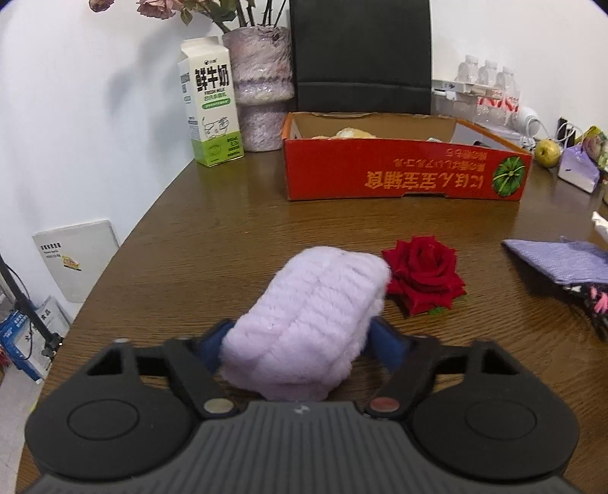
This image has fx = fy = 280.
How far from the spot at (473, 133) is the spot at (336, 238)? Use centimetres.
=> Approximately 36.6 cm
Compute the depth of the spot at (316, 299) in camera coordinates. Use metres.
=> Approximately 0.128 m
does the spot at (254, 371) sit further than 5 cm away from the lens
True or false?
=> True
